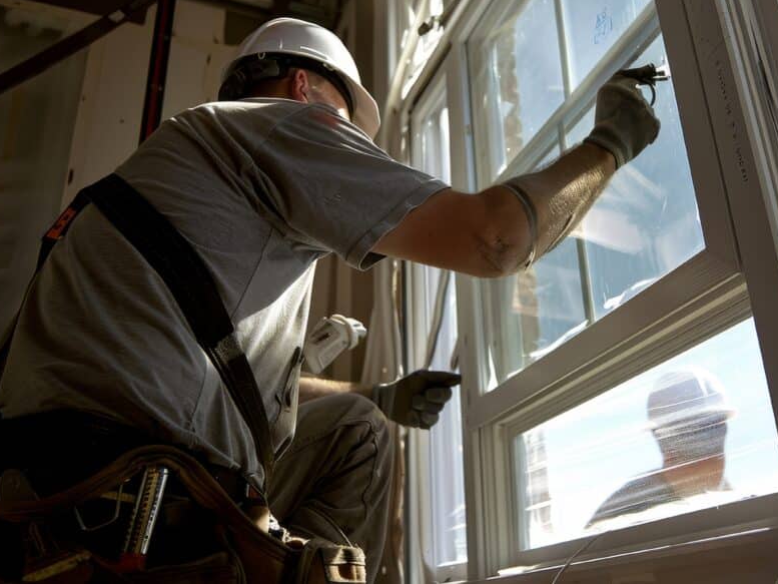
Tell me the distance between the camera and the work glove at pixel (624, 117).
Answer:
approx. 6.4 ft
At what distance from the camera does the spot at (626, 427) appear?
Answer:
approx. 6.5 ft
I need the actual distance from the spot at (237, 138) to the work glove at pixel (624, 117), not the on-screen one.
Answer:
approx. 2.3 ft
